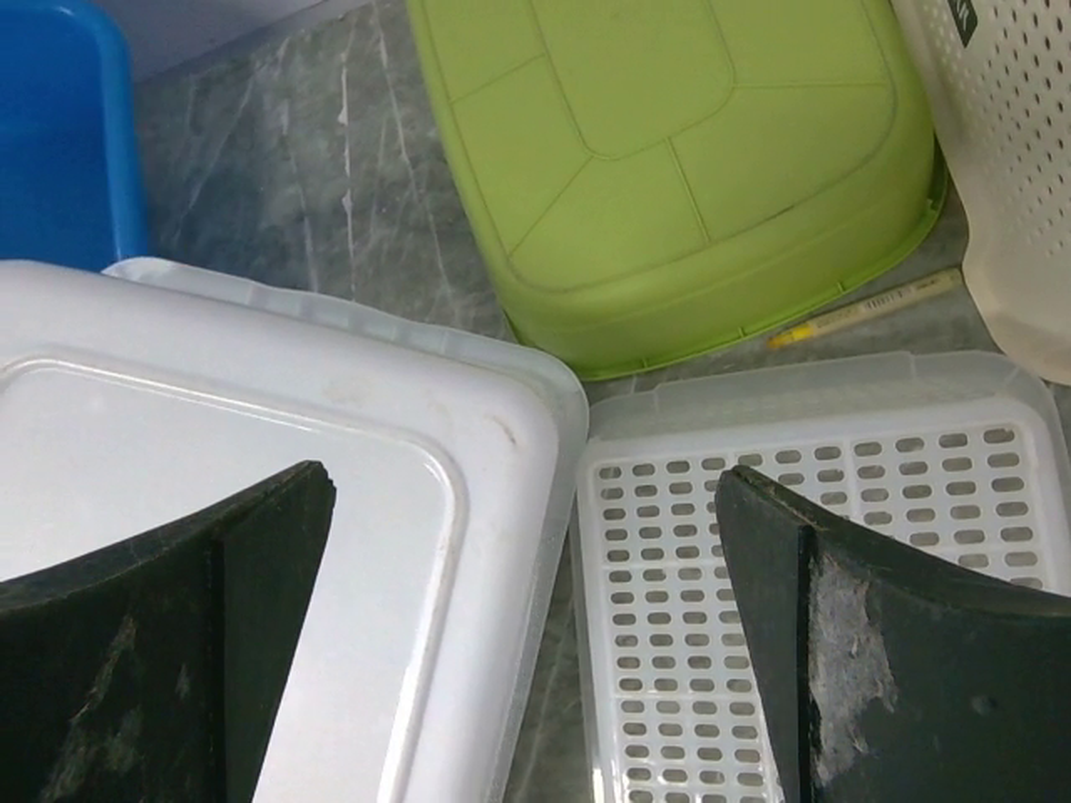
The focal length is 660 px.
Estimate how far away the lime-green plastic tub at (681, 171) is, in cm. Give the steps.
Physical size ≈ 23.7 cm
Opposite edges: (465, 201), (919, 82)
Apparent size = √((919 - 465)² + (201 - 82)²) = 469 px
Depth = focal length · physical size / apparent size = 660 · 23.7 / 469 = 33.4 cm
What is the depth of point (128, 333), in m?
0.260
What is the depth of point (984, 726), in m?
0.064
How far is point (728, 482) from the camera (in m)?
0.145
